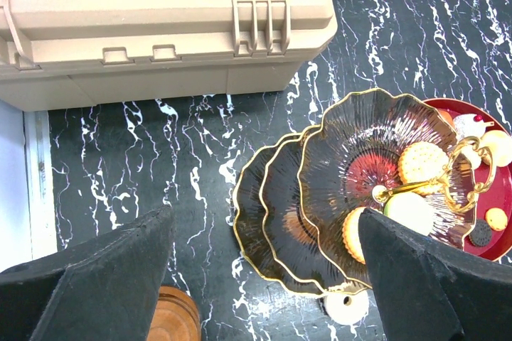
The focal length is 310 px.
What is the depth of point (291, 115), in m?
0.532
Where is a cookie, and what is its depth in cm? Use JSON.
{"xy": [496, 218], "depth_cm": 55.4}
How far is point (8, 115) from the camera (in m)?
0.454
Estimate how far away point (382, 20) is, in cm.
59.9
